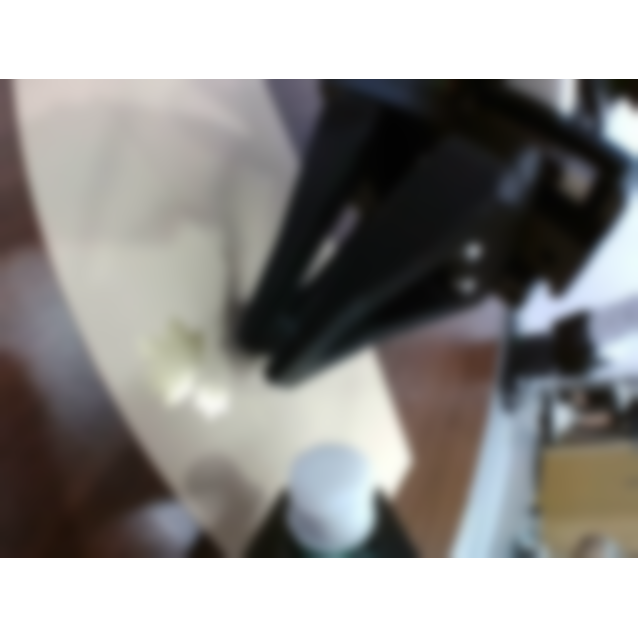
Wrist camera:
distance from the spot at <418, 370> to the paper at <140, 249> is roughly 6.6 inches
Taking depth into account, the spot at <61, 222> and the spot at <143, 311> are 1.3 inches apart.
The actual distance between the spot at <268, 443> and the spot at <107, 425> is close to 2.1 inches.
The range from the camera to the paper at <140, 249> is 3.2 inches.
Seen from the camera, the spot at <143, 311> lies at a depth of 3.2 inches.
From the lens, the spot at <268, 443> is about 4.2 inches away.
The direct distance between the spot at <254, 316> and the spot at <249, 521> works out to 2.6 inches.
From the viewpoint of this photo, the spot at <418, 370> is 7.9 inches away.
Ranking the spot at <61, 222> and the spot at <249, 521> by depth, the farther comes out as the spot at <249, 521>.
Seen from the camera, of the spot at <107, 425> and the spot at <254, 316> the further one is the spot at <254, 316>.
